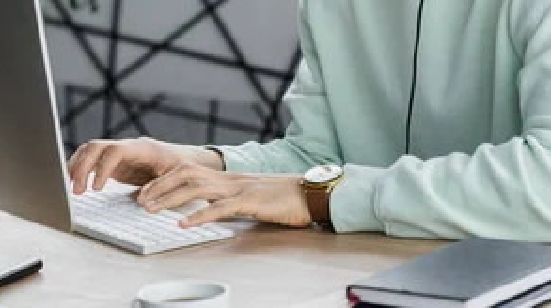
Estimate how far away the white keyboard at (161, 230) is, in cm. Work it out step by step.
Edge pixels: (70, 194), (222, 239)
Real size ≈ 15.1 cm
Apparent size = √((222 − 70)² + (239 − 194)²) = 159 px
Focal length ≈ 3040 px
Distance from the camera = focal length × real size / apparent size = 3040 × 15.1 / 159 = 288.7 cm
